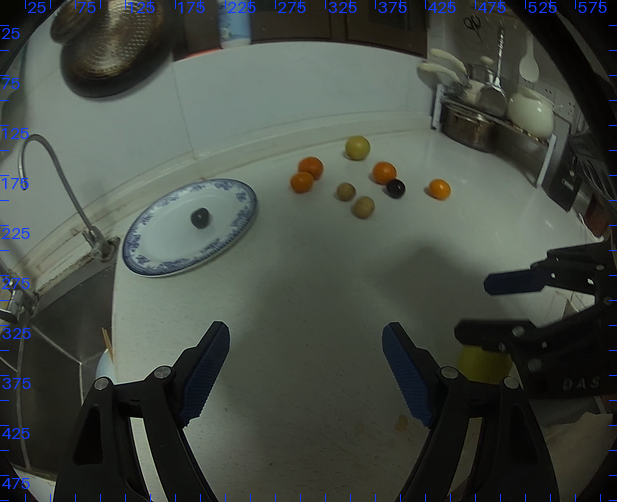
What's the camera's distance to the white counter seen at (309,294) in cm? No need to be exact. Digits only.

23

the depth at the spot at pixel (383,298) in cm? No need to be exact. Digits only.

22

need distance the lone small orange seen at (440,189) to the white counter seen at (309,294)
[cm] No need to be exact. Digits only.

26

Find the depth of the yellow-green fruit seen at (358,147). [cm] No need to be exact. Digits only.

40

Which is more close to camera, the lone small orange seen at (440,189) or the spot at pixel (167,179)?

lone small orange seen at (440,189)

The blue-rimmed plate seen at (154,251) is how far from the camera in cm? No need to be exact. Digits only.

28

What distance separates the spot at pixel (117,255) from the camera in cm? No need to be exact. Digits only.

29

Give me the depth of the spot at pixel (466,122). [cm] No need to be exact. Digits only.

48

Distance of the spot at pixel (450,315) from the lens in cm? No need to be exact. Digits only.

20

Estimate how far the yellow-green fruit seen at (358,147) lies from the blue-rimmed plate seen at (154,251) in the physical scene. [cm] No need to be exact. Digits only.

38

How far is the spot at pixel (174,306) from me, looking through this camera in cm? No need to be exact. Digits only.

22

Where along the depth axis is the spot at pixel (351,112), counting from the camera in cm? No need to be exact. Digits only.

49

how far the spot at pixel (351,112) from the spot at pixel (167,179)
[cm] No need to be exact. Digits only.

44

